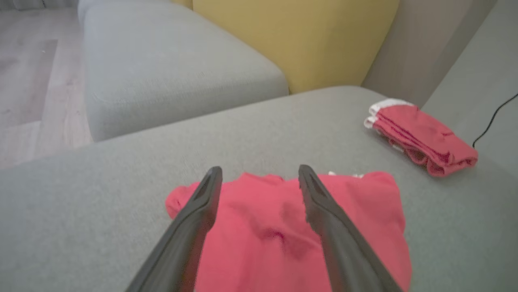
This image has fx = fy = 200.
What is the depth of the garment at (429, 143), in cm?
31.7
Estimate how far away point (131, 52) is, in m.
0.540
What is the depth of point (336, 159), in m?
0.299
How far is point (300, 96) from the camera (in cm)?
47.8
